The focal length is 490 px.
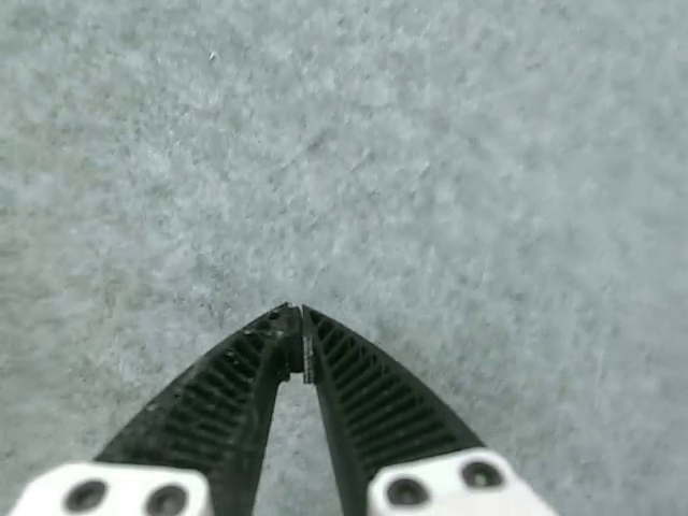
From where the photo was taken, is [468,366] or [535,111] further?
[535,111]

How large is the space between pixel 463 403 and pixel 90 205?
6.67 inches

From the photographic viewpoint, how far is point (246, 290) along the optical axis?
0.19m

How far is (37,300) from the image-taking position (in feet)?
0.57

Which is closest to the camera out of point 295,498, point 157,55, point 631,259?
point 295,498

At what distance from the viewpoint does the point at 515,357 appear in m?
0.22

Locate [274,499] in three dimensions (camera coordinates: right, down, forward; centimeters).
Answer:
(-2.3, 9.0, 17.7)

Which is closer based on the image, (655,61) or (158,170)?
(158,170)

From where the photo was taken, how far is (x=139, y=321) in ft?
0.59

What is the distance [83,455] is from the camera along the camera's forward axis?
0.542ft

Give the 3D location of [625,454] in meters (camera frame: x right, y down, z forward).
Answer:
(0.130, 0.091, 0.220)

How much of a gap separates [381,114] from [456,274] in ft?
0.28

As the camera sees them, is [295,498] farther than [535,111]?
No

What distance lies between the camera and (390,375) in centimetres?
10.5

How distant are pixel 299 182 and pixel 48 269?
101 mm

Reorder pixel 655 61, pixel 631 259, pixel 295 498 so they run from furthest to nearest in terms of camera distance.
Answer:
pixel 655 61 > pixel 631 259 > pixel 295 498

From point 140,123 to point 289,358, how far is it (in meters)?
0.13

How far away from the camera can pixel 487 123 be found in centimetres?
25.0

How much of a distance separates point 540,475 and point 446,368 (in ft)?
0.20

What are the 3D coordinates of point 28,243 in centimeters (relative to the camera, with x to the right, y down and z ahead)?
(-11.2, -0.3, 17.8)

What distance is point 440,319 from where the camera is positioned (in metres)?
0.21

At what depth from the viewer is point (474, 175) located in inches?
9.39

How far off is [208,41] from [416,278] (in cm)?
14.1
